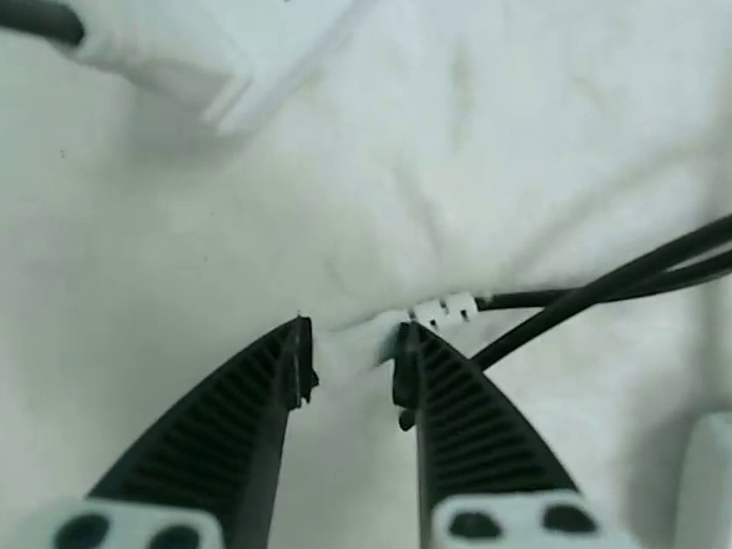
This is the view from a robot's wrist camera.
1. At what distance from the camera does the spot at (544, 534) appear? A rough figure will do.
8 centimeters.
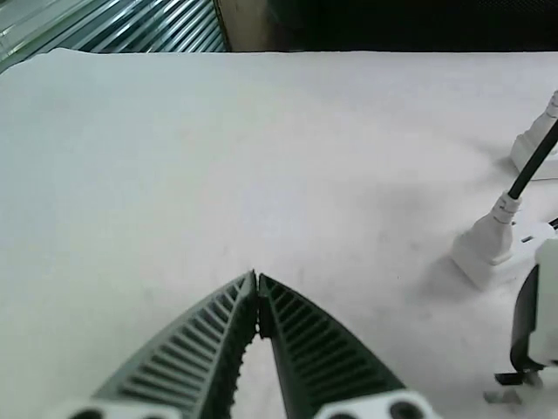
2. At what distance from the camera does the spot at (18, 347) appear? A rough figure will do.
20 centimeters.
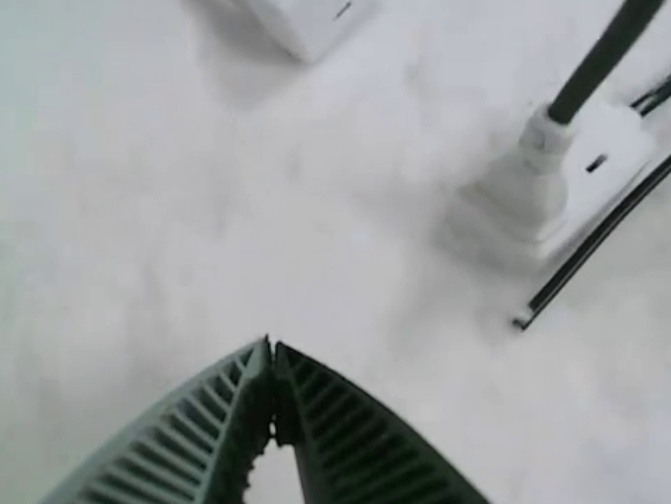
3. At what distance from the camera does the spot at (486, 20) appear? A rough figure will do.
18 centimeters.
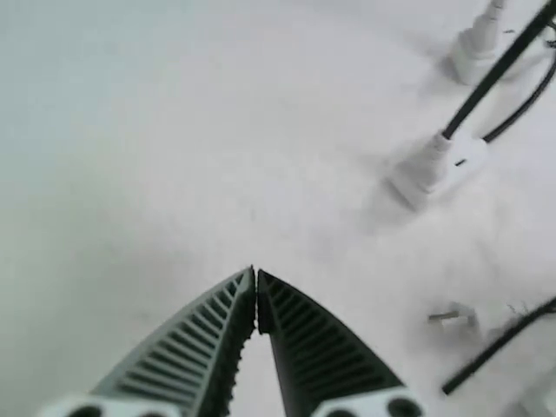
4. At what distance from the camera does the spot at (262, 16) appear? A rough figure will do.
25 centimeters.
